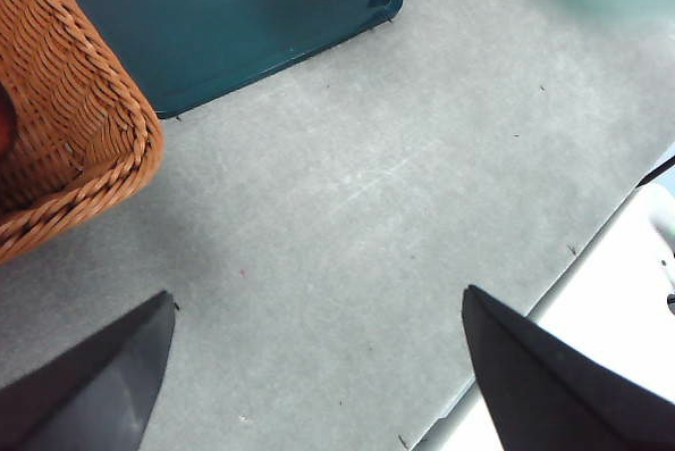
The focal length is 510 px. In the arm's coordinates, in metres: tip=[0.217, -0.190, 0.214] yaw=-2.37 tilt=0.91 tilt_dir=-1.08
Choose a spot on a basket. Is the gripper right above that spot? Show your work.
Basket: pixel (89, 147)
Where the gripper would land: (207, 394)
Error right in the picture ≈ -0.082 m
Error up in the picture ≈ 0.120 m
Picture right, in the arm's axes = (cos(yaw), sin(yaw)) = (cos(-2.37), sin(-2.37)) = (-0.717, -0.697)
Picture up, in the arm's axes = (-sin(yaw), cos(yaw)) = (0.697, -0.717)
Move = error right * picture right + error up * picture up = -0.082 * (-0.717, -0.697) + 0.120 * (0.697, -0.717) = (0.142, -0.029) m
Target = tip + move = (0.217, -0.190) + (0.142, -0.029) = (0.359, -0.219) m
Distance to move = sqrt(0.142^2 + (-0.029)^2) = 0.145 m
Lined up (within 0.02 m)? 0.145 >= 0.02, so no
